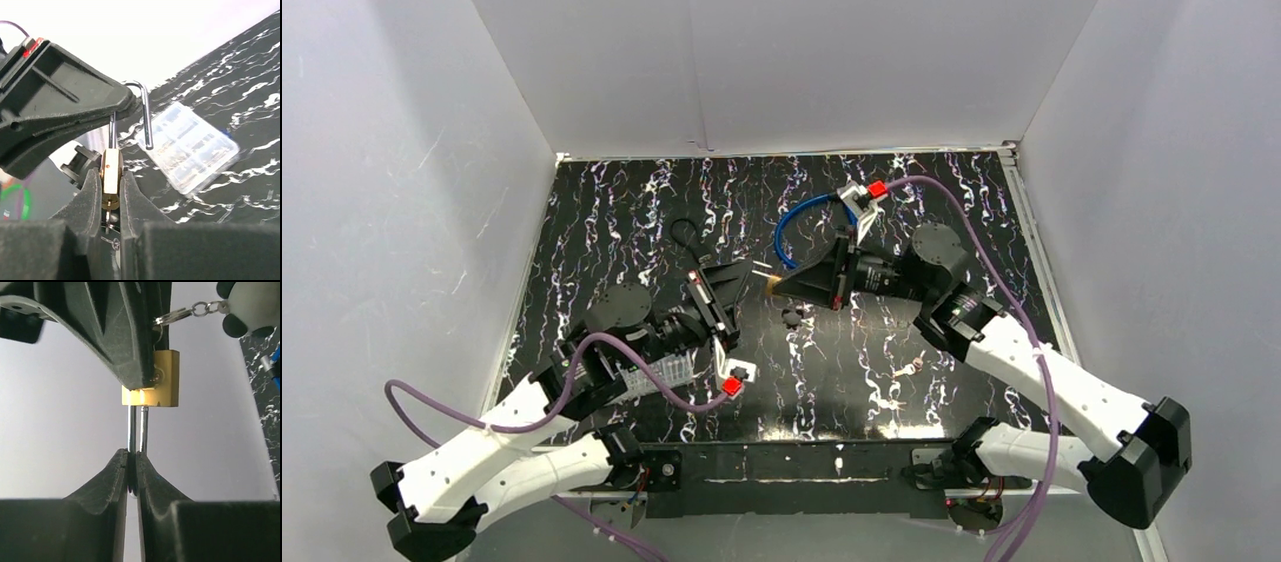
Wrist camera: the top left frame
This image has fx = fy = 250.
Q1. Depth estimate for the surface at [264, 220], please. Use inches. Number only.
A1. 16.3

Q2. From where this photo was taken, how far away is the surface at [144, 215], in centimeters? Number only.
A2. 8.2

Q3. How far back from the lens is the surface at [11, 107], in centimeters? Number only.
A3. 17.2

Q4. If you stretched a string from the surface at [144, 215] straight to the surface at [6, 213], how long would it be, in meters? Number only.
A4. 0.800

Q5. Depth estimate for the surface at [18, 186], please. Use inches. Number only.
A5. 31.0

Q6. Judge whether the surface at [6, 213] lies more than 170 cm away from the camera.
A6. nope

